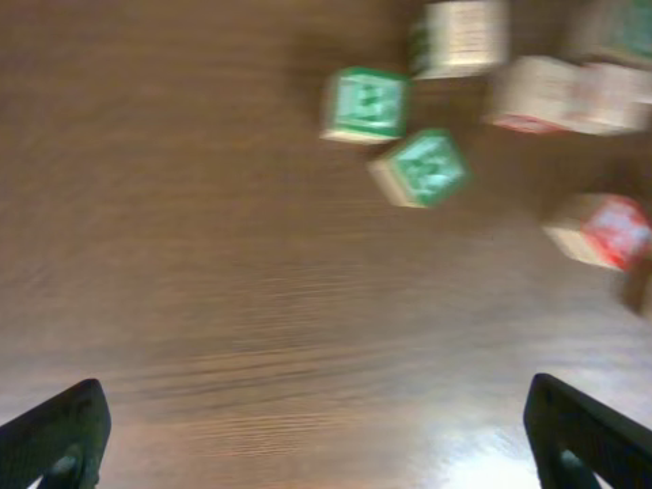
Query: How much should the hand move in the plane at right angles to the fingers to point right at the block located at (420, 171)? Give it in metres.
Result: right 0.050 and up 0.009
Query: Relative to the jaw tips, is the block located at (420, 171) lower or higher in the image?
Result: higher
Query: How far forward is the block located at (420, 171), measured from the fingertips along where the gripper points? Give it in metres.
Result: 0.144
